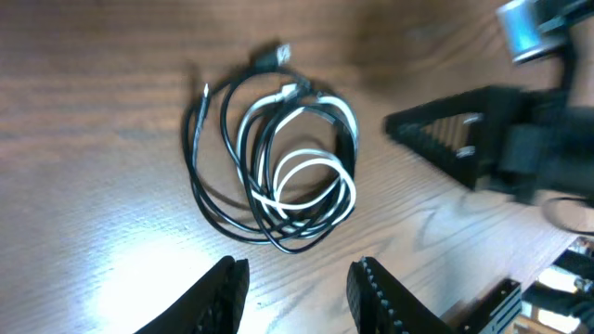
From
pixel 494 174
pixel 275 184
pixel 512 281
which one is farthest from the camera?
pixel 512 281

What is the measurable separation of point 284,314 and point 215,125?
19.4 centimetres

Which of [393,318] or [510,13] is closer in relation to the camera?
[393,318]

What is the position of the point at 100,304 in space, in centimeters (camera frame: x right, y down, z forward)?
(-14.1, 9.8, 21.3)

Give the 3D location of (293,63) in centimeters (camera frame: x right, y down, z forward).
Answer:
(-0.5, -9.3, 27.0)

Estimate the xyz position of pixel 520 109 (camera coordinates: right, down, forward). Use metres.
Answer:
(0.127, -0.034, 0.172)

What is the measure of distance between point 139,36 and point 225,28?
63mm

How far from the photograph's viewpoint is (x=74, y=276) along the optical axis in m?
0.20

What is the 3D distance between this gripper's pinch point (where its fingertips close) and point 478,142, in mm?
151

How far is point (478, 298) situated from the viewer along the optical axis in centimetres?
49.1

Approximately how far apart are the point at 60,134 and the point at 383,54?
0.968ft

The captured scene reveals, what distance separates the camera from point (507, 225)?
20.22 inches

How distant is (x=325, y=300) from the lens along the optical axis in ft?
1.05

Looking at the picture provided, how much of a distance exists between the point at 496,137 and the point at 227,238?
20.9 cm

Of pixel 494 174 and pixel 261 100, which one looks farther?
pixel 261 100

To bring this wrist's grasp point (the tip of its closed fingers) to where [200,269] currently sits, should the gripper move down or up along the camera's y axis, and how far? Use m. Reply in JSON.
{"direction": "down", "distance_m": 0.050}

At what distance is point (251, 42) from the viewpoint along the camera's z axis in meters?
0.25

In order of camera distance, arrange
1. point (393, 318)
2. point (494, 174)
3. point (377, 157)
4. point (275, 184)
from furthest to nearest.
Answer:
1. point (377, 157)
2. point (275, 184)
3. point (494, 174)
4. point (393, 318)

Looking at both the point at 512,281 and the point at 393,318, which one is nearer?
the point at 393,318

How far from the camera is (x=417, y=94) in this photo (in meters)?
0.36

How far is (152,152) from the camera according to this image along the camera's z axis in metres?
0.22

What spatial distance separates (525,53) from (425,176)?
0.703ft

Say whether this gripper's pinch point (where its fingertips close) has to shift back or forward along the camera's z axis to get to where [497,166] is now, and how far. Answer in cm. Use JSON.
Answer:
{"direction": "forward", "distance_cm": 8.2}

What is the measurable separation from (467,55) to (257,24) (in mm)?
302

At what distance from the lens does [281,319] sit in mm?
295

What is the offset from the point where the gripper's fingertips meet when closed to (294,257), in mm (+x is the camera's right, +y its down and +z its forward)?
(-3, 54, 199)

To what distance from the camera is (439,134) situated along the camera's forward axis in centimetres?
21.6
